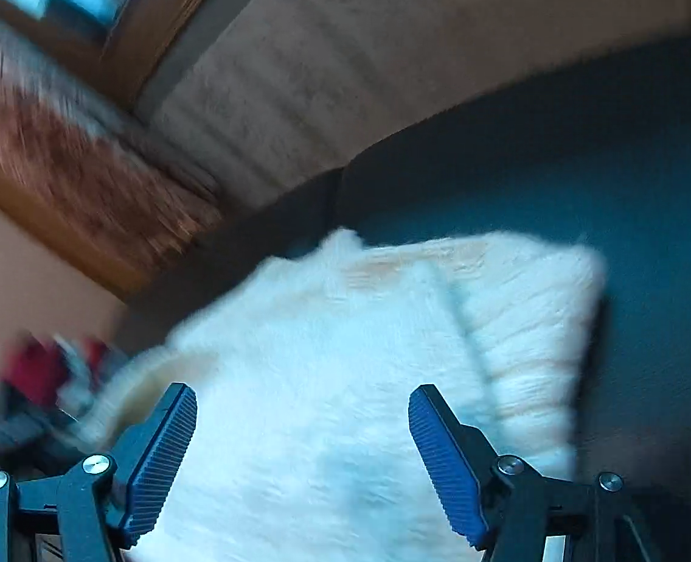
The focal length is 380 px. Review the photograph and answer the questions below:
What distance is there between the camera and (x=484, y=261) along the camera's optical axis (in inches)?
8.98

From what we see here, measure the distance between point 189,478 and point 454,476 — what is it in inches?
10.46

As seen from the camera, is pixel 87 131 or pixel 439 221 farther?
pixel 87 131

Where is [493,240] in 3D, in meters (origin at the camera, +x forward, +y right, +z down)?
(0.232, 0.099, -0.026)

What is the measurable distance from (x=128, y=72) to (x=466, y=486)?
808 millimetres

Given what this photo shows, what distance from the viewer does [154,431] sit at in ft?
0.274

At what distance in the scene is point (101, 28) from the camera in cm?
49.6

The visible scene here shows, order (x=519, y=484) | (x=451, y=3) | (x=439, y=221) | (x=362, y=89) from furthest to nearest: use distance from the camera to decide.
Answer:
1. (x=362, y=89)
2. (x=451, y=3)
3. (x=439, y=221)
4. (x=519, y=484)

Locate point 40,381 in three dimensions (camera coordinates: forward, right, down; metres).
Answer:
(0.401, -0.449, 0.155)

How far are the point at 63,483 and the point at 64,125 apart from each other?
751 millimetres

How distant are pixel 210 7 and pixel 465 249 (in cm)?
55.0

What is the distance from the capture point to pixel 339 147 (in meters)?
0.665

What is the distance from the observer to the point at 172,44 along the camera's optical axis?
510mm

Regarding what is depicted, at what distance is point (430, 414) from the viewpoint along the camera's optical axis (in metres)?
0.105

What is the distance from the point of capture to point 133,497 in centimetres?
6.1

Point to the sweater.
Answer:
(361,397)

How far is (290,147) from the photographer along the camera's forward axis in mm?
685

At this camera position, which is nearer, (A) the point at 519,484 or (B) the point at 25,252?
(A) the point at 519,484
